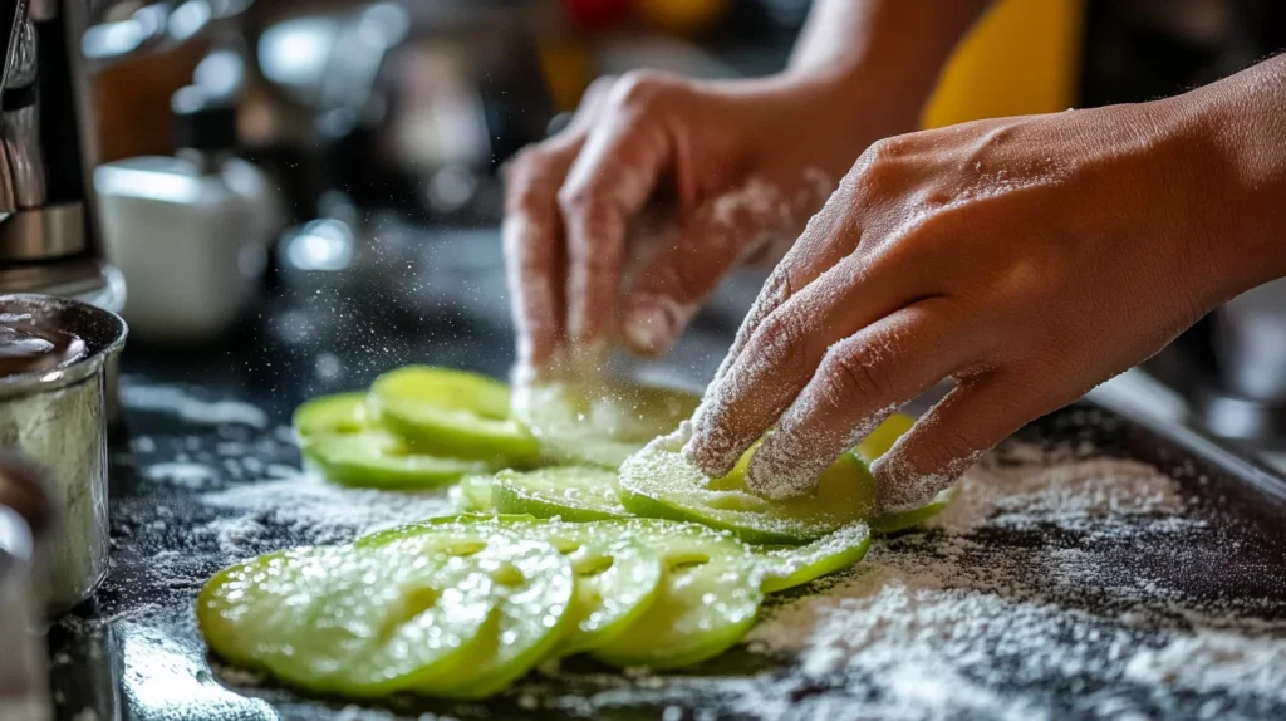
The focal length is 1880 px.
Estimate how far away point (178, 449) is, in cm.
73.8
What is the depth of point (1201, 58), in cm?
106.0
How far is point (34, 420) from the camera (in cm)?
55.4
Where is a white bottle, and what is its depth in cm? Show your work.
Location: (186, 225)
Opposite edges: (176, 341), (200, 89)
Span in the image = √((200 − 176)² + (341 − 89)²) = 253 px
True span ≈ 11.5 cm
Depth = focal length × true span / span in the image = 1880 × 11.5 / 253 = 85.5 cm
